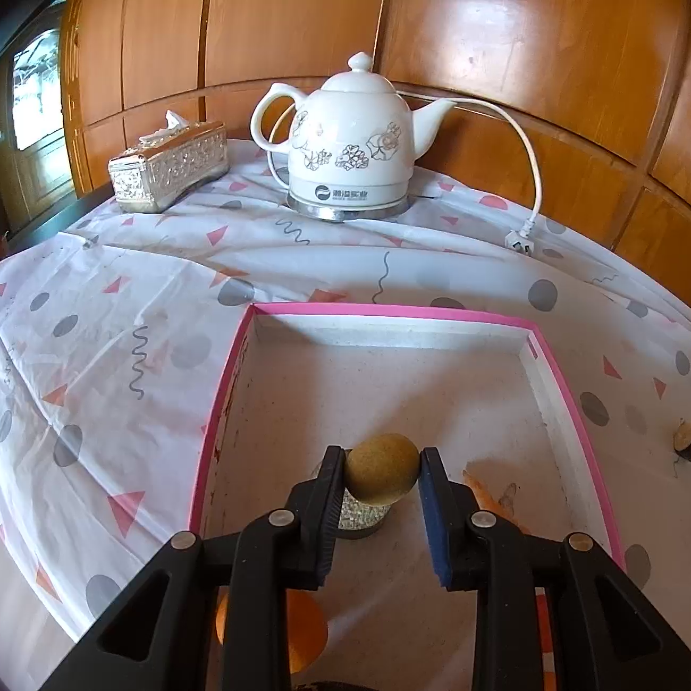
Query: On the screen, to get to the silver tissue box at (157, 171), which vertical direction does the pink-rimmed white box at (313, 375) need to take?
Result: up
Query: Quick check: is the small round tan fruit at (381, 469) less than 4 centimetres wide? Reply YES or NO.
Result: YES
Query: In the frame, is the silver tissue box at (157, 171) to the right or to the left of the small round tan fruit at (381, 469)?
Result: left
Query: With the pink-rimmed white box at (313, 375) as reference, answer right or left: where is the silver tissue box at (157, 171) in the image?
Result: left
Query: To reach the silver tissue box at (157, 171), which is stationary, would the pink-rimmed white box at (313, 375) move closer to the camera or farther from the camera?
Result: farther
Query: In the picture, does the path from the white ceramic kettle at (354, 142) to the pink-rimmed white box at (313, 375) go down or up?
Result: down
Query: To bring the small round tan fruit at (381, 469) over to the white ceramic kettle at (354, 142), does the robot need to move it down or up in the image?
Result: up
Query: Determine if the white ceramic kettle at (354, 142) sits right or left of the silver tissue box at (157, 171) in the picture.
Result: right
